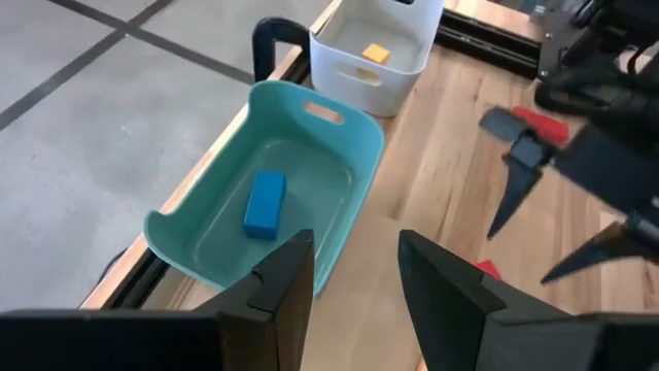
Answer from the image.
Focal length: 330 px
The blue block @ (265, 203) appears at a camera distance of 31.3cm.
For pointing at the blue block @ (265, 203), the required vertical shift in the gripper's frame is down.
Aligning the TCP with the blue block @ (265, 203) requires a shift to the left.
